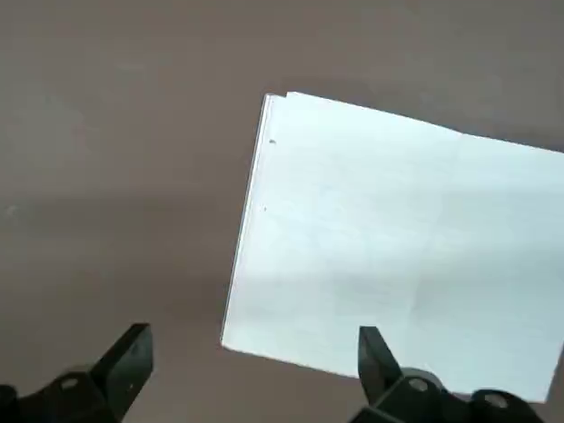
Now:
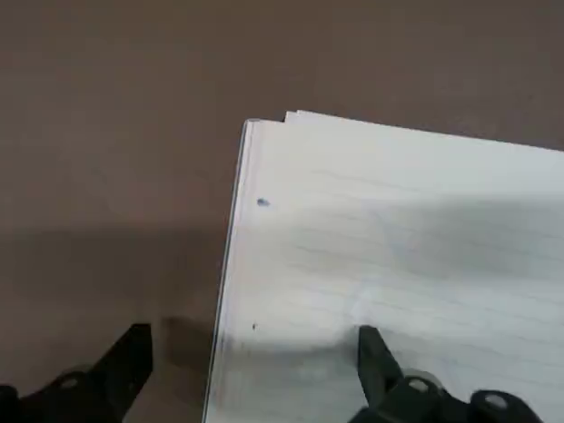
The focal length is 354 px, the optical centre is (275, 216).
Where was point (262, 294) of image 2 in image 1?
[270, 192]
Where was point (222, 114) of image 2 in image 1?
[251, 90]
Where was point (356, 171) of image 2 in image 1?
[323, 126]
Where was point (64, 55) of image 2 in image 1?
[158, 48]
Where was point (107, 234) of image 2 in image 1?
[182, 156]
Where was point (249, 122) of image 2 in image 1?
[267, 96]
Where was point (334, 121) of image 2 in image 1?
[313, 98]
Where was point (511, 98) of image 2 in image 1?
[408, 91]
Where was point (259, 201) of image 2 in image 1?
[270, 141]
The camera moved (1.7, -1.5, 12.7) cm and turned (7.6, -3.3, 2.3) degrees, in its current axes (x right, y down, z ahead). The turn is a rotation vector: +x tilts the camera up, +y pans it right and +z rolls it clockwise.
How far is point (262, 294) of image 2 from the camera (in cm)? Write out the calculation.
Same point in image 1: (270, 192)
Lens distortion: small
Without the rotation = (270, 192) rotated by (-7.6, 3.3, -2.3) degrees = (290, 239)
Disparity in y = 239 − 294 = -55 px
Pixels from centre = 239 − 216 = 23 px
Depth = (focal length × move down − pixels from centre × move ahead) ÷ disparity = (354 × (-1.5) − 23 × 12.7) ÷ (-55) = (-531 − 292.1) ÷ (-55) = -823.1 ÷ (-55) = 15.0 cm
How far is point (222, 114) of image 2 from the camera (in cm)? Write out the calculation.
Same point in image 1: (251, 90)
Lens distortion: small
Without the rotation = (251, 90) rotated by (-7.6, 3.3, -2.3) degrees = (268, 142)
Disparity in x = 268 − 222 = 46 px
Pixels from centre = 268 − 275 = -7 px
Depth = (focal length × move right − pixels from centre × move ahead) ÷ disparity = (354 × 1.7 − (-7) × 12.7) ÷ 46 = (601.8 − (-88.9)) ÷ 46 = 690.7 ÷ 46 = 15.0 cm
